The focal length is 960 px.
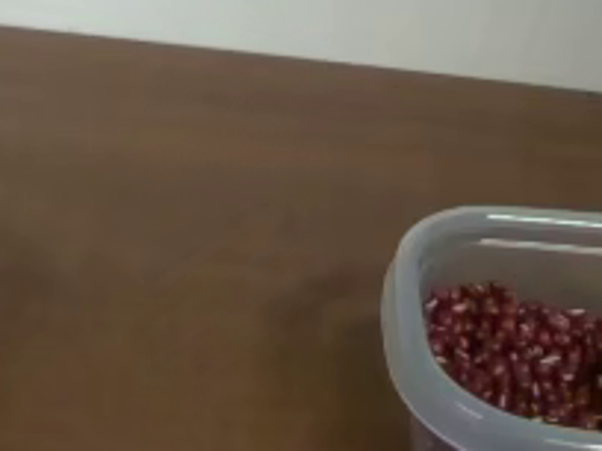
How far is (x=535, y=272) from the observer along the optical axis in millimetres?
344

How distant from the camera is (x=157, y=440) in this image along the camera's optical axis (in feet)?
1.103

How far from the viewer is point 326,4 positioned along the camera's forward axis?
607 millimetres

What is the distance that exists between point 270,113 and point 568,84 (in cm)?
21.1

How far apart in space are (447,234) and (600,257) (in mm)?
60

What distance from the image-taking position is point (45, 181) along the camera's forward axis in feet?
1.545

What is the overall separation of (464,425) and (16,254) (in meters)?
0.237

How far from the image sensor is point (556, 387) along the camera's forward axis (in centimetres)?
31.1

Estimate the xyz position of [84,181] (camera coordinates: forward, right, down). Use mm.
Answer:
(474, -106, -22)

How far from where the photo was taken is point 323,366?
377 millimetres

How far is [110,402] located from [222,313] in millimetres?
66

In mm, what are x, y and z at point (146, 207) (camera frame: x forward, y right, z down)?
(459, -73, -9)

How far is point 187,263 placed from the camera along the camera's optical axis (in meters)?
0.426

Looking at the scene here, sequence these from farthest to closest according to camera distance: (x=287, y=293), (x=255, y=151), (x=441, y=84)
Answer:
(x=441, y=84) → (x=255, y=151) → (x=287, y=293)

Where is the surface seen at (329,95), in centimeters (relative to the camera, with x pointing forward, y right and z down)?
(58.6, 1.8, -8.0)

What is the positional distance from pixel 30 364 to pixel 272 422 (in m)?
0.094

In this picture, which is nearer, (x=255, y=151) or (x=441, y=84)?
(x=255, y=151)

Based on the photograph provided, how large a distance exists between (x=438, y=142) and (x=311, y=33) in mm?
128

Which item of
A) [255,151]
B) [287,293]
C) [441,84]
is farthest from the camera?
[441,84]

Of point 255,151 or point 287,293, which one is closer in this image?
point 287,293

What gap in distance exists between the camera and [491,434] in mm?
253

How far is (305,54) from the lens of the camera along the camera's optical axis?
62.7 centimetres
